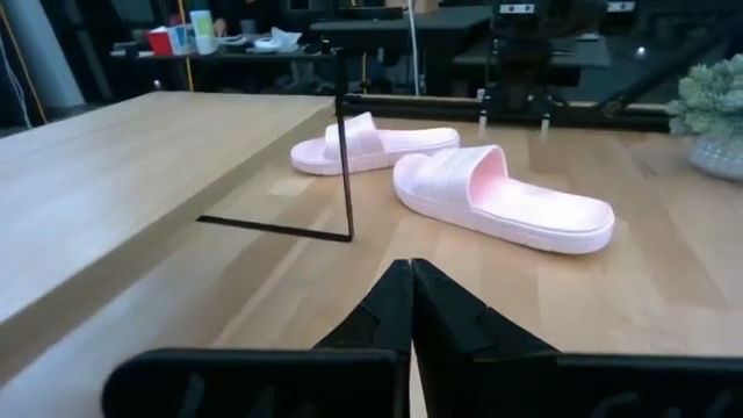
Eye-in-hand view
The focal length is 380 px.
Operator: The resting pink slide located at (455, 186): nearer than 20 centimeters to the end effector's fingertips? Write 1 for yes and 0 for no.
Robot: 0
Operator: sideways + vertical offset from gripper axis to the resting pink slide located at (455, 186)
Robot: 7.2 centimeters right and 5.1 centimeters down
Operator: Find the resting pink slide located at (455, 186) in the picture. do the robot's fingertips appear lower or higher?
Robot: lower
